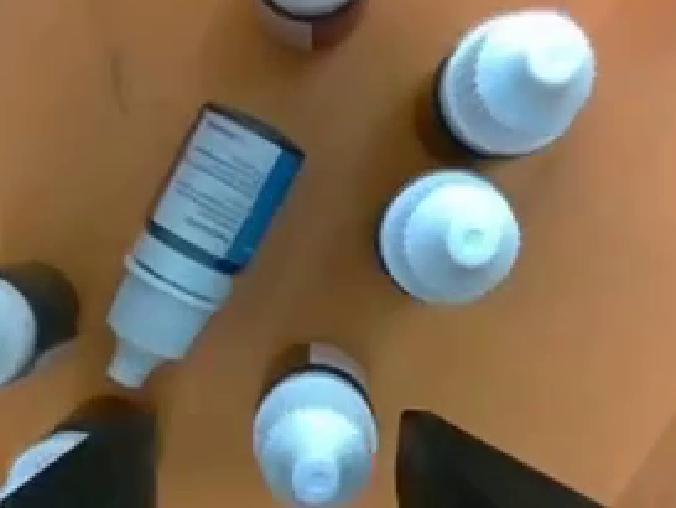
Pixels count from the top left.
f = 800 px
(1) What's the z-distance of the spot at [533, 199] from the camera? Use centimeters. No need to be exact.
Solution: Roughly 14 cm.
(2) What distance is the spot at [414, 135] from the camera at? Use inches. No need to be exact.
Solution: That's 6 in.
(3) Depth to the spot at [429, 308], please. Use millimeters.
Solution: Depth: 144 mm.
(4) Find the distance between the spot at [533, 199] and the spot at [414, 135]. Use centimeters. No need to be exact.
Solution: My estimate is 2 cm.
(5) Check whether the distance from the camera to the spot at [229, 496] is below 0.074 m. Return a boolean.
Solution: false
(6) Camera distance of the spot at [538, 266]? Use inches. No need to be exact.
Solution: About 6 in.
